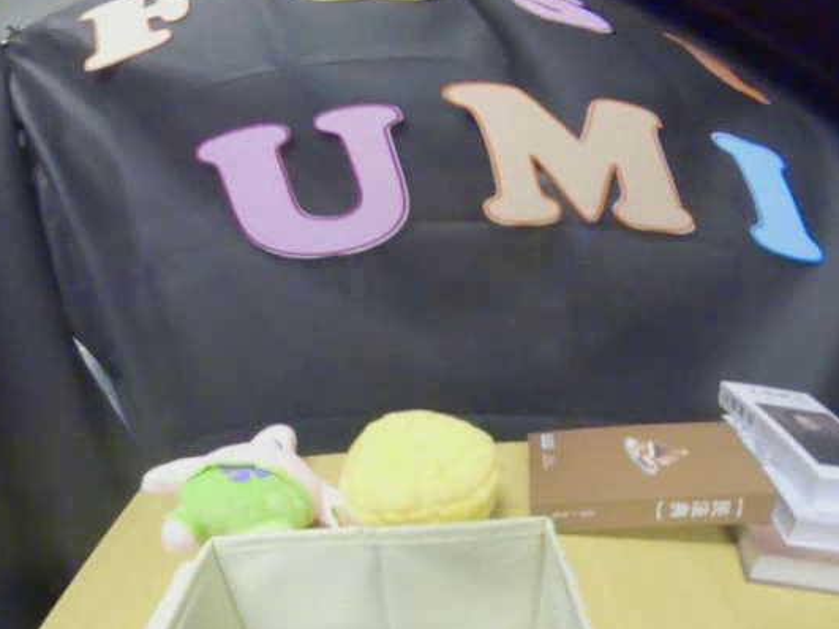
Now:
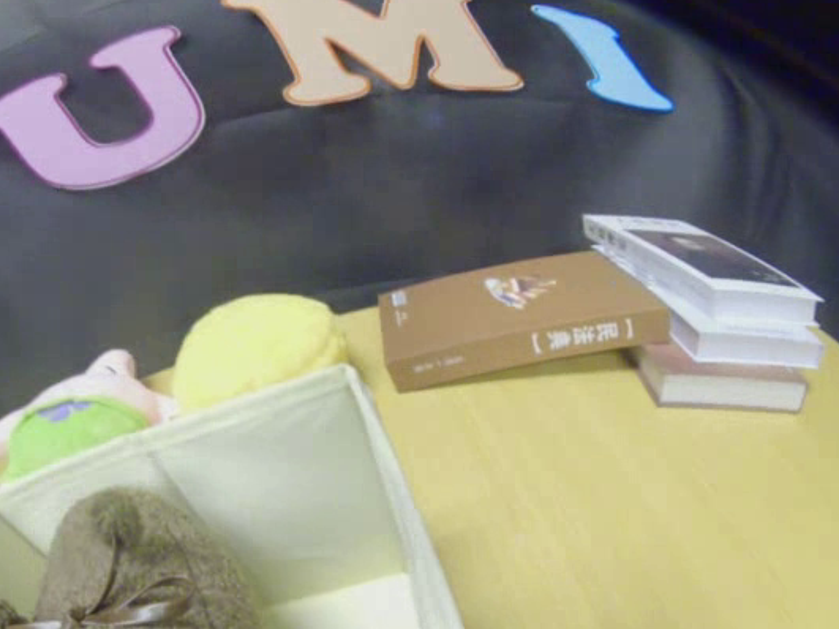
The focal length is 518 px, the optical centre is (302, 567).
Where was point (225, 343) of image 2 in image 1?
[398, 454]
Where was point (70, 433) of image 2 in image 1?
[248, 497]
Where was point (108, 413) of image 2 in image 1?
[283, 487]
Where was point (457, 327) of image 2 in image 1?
[596, 483]
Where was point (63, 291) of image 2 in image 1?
[241, 350]
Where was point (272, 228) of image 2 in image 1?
[447, 341]
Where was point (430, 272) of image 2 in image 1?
[576, 414]
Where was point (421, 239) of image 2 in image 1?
[573, 380]
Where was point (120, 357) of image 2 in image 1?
[286, 433]
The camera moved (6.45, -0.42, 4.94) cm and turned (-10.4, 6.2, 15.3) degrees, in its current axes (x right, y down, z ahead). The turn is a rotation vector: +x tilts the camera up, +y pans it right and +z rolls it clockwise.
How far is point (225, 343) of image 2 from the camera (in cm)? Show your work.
In image 1: (398, 454)
Lens distortion: too large to triangulate
Depth ~ 39.2 cm
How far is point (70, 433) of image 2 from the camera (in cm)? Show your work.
In image 1: (248, 497)
Lens distortion: too large to triangulate
Depth ~ 39.0 cm
